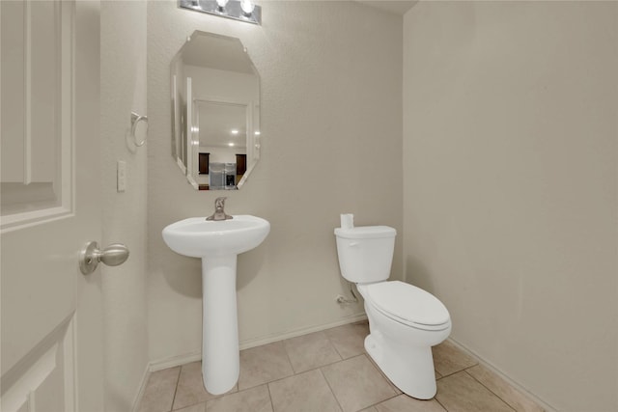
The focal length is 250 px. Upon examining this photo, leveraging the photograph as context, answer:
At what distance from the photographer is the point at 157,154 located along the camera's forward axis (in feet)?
4.56

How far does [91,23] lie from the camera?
18.6 inches

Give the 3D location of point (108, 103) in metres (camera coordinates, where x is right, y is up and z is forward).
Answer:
(-0.72, 0.37, 0.90)

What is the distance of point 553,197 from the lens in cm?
114

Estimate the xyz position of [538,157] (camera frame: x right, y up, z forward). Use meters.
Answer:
(1.09, 0.23, 1.19)

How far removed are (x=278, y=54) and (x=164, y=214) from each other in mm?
1217

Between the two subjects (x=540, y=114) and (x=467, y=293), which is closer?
(x=540, y=114)

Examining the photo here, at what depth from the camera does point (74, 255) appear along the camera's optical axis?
1.37 ft

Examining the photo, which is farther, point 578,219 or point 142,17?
point 142,17

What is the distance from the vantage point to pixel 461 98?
1536mm

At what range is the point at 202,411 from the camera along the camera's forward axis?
1154 mm

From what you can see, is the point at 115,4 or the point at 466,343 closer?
the point at 115,4

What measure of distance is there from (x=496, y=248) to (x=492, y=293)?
0.84ft

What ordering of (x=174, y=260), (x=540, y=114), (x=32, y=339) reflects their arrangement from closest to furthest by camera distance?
(x=32, y=339) → (x=540, y=114) → (x=174, y=260)

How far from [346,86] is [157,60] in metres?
1.18

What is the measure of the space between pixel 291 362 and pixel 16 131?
61.7 inches

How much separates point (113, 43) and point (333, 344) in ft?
6.21

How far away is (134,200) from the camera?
3.84ft

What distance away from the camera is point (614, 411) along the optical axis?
3.17ft

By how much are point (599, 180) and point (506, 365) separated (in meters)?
1.00

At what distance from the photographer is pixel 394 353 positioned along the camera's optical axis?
131 cm

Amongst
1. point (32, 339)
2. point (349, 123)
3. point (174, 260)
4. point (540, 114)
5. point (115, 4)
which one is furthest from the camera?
point (349, 123)

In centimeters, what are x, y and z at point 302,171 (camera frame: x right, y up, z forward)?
(-4, 24, 169)
